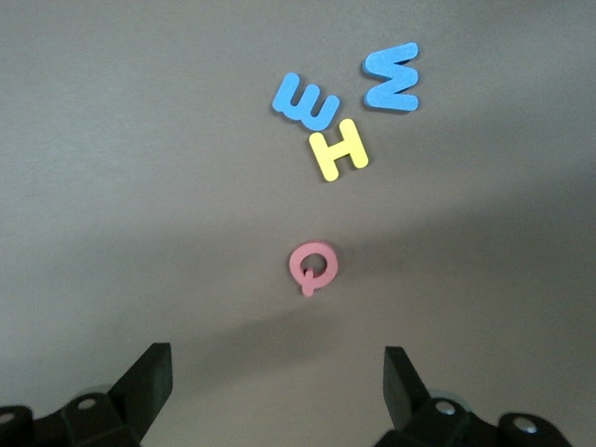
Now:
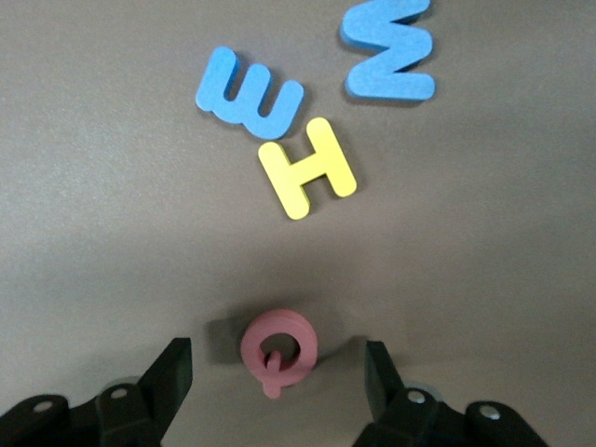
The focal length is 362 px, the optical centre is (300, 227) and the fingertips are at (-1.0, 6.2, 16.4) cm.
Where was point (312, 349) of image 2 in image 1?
[335, 265]
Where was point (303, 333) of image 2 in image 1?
[329, 254]
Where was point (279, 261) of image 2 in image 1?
[316, 208]
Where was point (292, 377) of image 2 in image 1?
[322, 282]
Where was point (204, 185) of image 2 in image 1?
[272, 158]
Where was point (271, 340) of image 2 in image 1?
[307, 258]
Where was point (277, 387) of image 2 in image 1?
[311, 289]
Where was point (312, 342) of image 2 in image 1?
[335, 260]
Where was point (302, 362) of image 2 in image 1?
[328, 273]
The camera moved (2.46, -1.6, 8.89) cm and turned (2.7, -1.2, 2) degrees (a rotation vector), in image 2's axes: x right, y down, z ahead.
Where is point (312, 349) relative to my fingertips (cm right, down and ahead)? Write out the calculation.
In image 1: (335, 265)
Lens distortion: small
With the camera's turn undone = (335, 265) rotated by (-2.7, 1.2, -2) degrees = (345, 281)
Parallax in y = 281 - 349 = -68 px
Pixels from centre = 281 - 227 = 54 px
Depth = (focal length · move down - pixels from centre · move ahead) / parallax = (362 · (-1.6) - 54 · 8.89) / (-68) = (-579.2 - 480.06) / (-68) = -1059.26 / (-68) = 15.6 cm
Right of the camera = (x - centre x) · depth / focal length = (312 - 300) · 15.6 / 362 = 0.5 cm
Down from the camera = (y - centre y) · depth / focal length = (349 - 227) · 15.6 / 362 = 5.3 cm
From the fingertips = (right, down, depth) - fingertips = (0.5, 5.3, 15.6) - (-1.0, 6.2, 16.4) = (1.5, -0.9, -0.8) cm
Would the fingertips close on that exact spot? yes
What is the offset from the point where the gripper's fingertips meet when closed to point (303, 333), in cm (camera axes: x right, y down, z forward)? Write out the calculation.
In image 1: (329, 254)
Lens distortion: small
With the camera's turn undone = (329, 254) rotated by (-2.7, 1.2, -2) degrees = (338, 270)
Parallax in y = 270 - 333 = -63 px
Pixels from centre = 270 - 227 = 43 px
Depth = (focal length · move down - pixels from centre · move ahead) / parallax = (362 · (-1.6) - 43 · 8.89) / (-63) = (-579.2 - 382.27) / (-63) = -961.47 / (-63) = 15.3 cm
Right of the camera = (x - centre x) · depth / focal length = (303 - 300) · 15.3 / 362 = 0.1 cm
Down from the camera = (y - centre y) · depth / focal length = (333 - 227) · 15.3 / 362 = 4.5 cm
From the fingertips = (right, down, depth) - fingertips = (0.1, 4.5, 15.3) - (-1.0, 6.2, 16.4) = (1.1, -1.7, -1.1) cm
Would the fingertips close on that exact spot? maybe
